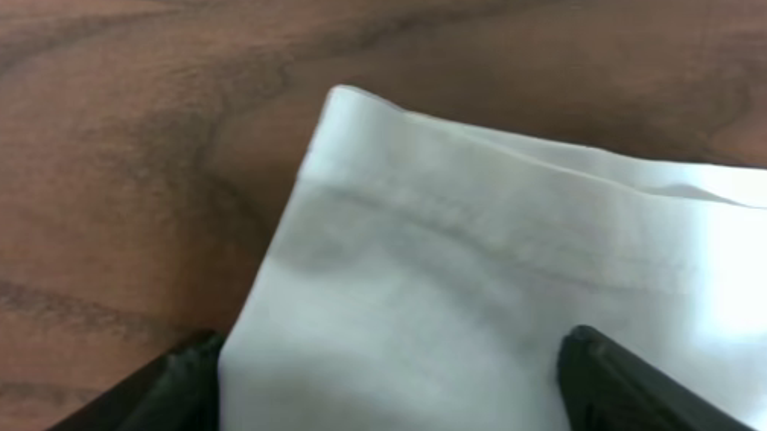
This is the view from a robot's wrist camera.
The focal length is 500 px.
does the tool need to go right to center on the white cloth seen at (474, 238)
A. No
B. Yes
B.
